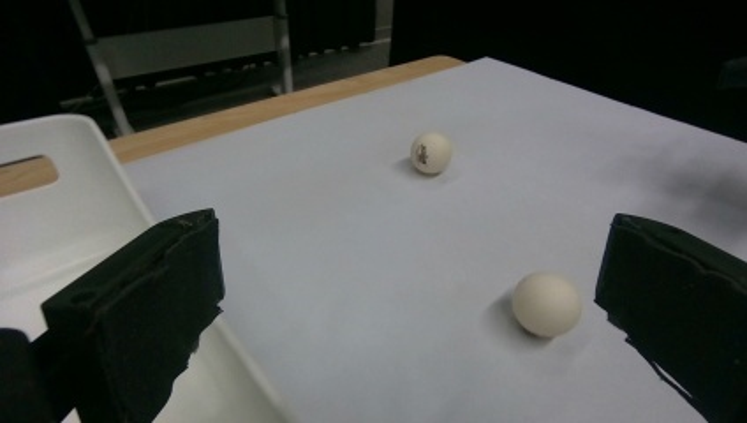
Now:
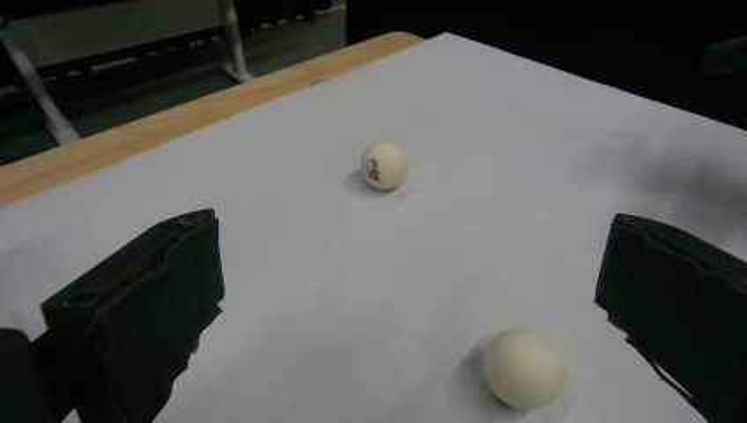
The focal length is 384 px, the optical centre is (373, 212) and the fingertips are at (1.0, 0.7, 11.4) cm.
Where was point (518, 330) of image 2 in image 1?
[541, 273]
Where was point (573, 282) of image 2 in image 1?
[588, 258]
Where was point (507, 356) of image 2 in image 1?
[531, 291]
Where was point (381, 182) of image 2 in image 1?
[428, 166]
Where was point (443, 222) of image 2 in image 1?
[479, 203]
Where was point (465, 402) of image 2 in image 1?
[495, 332]
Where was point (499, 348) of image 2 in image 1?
[524, 285]
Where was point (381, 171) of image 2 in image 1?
[429, 156]
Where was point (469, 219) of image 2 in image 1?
[503, 202]
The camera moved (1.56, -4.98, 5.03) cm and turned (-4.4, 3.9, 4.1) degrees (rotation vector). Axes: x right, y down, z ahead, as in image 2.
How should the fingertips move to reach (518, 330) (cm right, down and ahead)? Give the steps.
Same point in image 1: (541, 273)
Lens distortion: small
With the camera's turn undone = (541, 273) rotated by (4.4, -3.9, -4.1) degrees = (512, 231)
Disparity in y = 231 - 330 = -99 px
Pixels from centre = 231 - 212 = 19 px
Depth = (focal length * move down - pixels from centre * move ahead) / disparity = (384 * (-4.98) - 19 * 5.03) / (-99) = (-1912.32 - 95.57) / (-99) = -2007.89 / (-99) = 20.3 cm
Right of the camera = (x - centre x) * depth / focal length = (518 - 373) * 20.3 / 384 = 7.7 cm
Down from the camera = (y - centre y) * depth / focal length = (330 - 212) * 20.3 / 384 = 6.2 cm
Offset = (right, down, depth) - fingertips = (7.7, 6.2, 20.3) - (1.0, 0.7, 11.4) = (6.7, 5.5, 8.9) cm
Between the fingers? no
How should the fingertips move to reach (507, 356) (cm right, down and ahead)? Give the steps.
Same point in image 1: (531, 291)
Lens distortion: small
With the camera's turn undone = (531, 291) rotated by (4.4, -3.9, -4.1) degrees = (504, 249)
Disparity in y = 249 - 356 = -107 px
Pixels from centre = 249 - 212 = 37 px
Depth = (focal length * move down - pixels from centre * move ahead) / disparity = (384 * (-4.98) - 37 * 5.03) / (-107) = (-1912.32 - 186.11) / (-107) = -2098.43 / (-107) = 19.6 cm
Right of the camera = (x - centre x) * depth / focal length = (507 - 373) * 19.6 / 384 = 6.8 cm
Down from the camera = (y - centre y) * depth / focal length = (356 - 212) * 19.6 / 384 = 7.4 cm
Offset = (right, down, depth) - fingertips = (6.8, 7.4, 19.6) - (1.0, 0.7, 11.4) = (5.8, 6.7, 8.2) cm
Between the fingers? no
